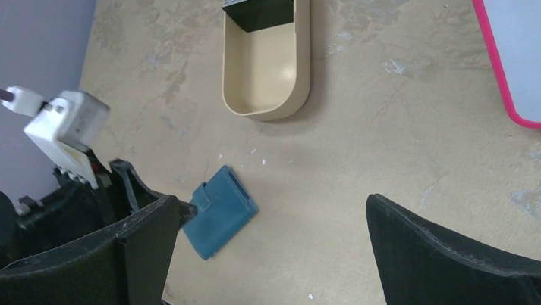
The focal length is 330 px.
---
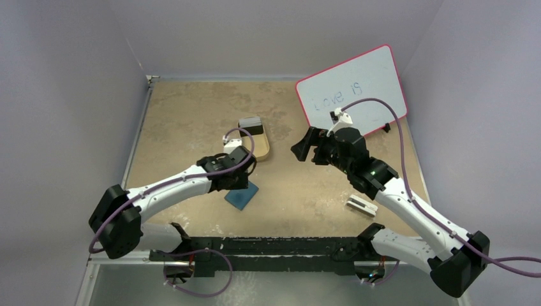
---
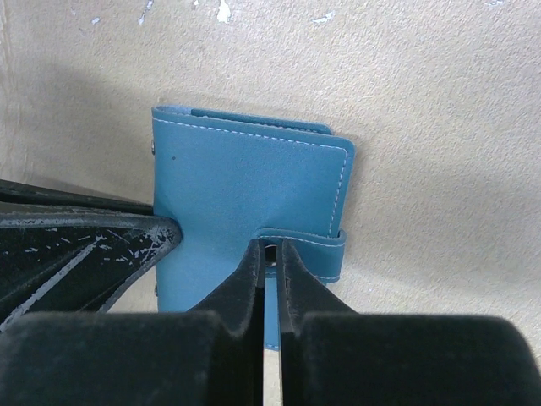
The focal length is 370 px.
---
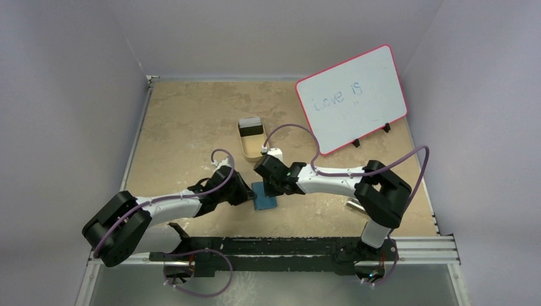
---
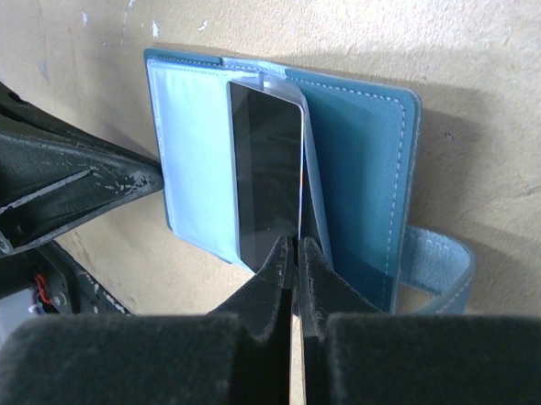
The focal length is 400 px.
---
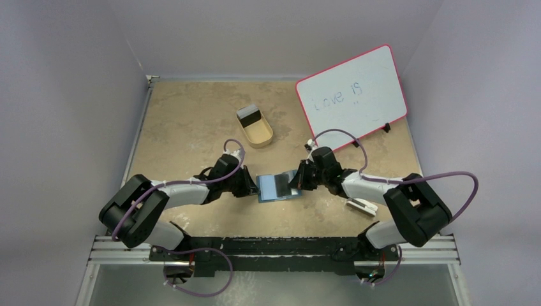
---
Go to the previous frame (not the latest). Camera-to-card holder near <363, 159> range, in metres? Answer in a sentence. The image puts the card holder near <363, 159> at a depth of 0.133 m.
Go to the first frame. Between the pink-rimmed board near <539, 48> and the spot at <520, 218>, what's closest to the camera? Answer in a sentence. Of the pink-rimmed board near <539, 48> and the spot at <520, 218>, the lower depth value goes to the pink-rimmed board near <539, 48>.
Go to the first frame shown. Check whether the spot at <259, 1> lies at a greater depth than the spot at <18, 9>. nope
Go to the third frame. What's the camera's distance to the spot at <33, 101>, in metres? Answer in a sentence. From the lens, the spot at <33, 101> is about 0.167 m away.
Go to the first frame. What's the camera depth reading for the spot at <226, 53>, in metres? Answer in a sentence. The distance from the camera to the spot at <226, 53> is 0.419 m.
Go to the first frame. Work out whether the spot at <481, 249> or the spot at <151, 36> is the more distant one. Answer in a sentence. Comparing the spot at <151, 36> and the spot at <481, 249>, the more distant object is the spot at <151, 36>.
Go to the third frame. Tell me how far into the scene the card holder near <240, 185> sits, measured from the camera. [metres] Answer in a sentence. Measured from the camera, the card holder near <240, 185> is 0.145 m away.
